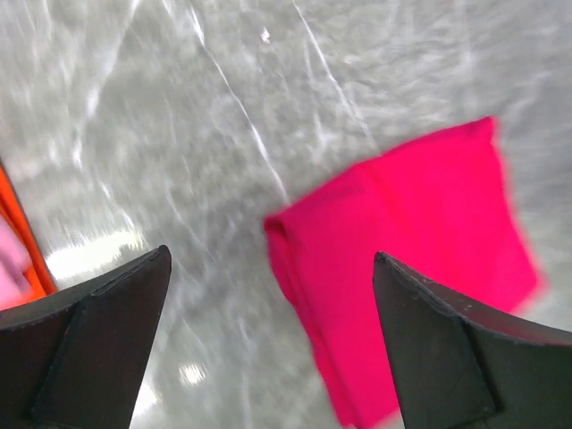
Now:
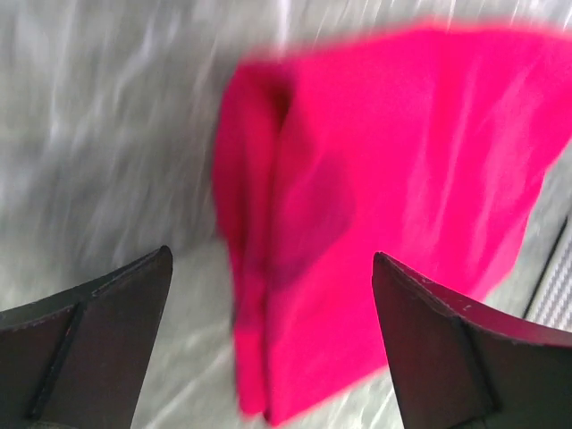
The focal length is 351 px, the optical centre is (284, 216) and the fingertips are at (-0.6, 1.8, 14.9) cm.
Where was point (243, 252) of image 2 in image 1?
[300, 306]
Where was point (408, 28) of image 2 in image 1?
[349, 167]
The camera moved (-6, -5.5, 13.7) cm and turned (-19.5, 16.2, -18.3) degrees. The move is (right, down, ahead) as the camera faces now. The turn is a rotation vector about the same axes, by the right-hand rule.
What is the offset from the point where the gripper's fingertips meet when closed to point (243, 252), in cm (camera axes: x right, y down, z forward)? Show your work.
Match in image 1: (300, 306)
Lens distortion: small
Without the rotation = (300, 306) rotated by (19.5, -16.2, 18.3) degrees = (190, 171)
Parallax in y = 171 - 252 = -81 px
Pixels from centre = 171 - 216 = -45 px
Depth = (focal length · move down - pixels from centre · move ahead) / parallax = (351 · (-5.5) - (-45) · 13.7) / (-81) = (-1930.5 - (-616.5)) / (-81) = -1314 / (-81) = 16.2 cm
Right of the camera = (x - centre x) · depth / focal length = (243 - 284) · 16.2 / 351 = -1.9 cm
Down from the camera = (y - centre y) · depth / focal length = (252 - 216) · 16.2 / 351 = 1.7 cm
Offset = (right, down, depth) - fingertips = (-1.9, 1.7, 16.2) - (-0.6, 1.8, 14.9) = (-1.3, -0.1, 1.3) cm
Would the fingertips close on that exact spot? maybe
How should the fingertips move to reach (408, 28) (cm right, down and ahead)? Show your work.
Match in image 1: (349, 167)
Lens distortion: small
Without the rotation = (349, 167) rotated by (19.5, -16.2, 18.3) degrees = (285, 47)
Parallax in x = 285 - 408 = -123 px
Pixels from centre = 285 - 284 = 1 px
Depth = (focal length · move right - pixels from centre · move ahead) / parallax = (351 · (-6) - 1 · 13.7) / (-123) = (-2106 - 13.7) / (-123) = -2119.7 / (-123) = 17.2 cm
Right of the camera ≈ 6.2 cm
Down from the camera ≈ -9.4 cm
Offset = (right, down, depth) - fingertips = (6.2, -9.4, 17.2) - (-0.6, 1.8, 14.9) = (6.8, -11.2, 2.3) cm
Would the fingertips close on that exact spot? no
